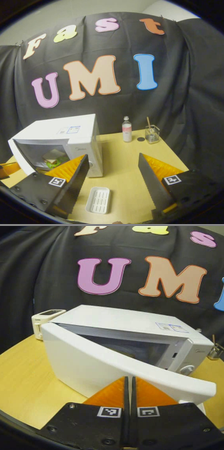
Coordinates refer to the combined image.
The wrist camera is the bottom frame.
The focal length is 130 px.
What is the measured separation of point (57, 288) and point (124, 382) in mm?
793

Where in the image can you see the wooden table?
(23, 378)

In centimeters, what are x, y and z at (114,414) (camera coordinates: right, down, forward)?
(-0.1, 6.1, 7.4)

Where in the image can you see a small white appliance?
(47, 318)

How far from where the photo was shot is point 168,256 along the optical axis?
503 millimetres

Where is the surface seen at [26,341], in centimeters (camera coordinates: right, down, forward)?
(-46.0, 2.9, 56.7)

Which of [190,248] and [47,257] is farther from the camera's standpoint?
[47,257]

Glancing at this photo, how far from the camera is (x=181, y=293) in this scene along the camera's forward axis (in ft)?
1.831

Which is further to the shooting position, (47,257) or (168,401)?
(47,257)

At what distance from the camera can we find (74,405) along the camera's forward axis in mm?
82

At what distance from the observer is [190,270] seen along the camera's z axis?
0.477 m

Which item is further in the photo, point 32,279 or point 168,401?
point 32,279

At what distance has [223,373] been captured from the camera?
0.440 meters

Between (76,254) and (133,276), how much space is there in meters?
0.403

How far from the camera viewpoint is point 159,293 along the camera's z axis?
2.008ft

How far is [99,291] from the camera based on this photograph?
68.7cm

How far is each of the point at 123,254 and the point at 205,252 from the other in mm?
478

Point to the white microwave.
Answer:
(130, 324)

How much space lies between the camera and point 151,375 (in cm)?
14.0
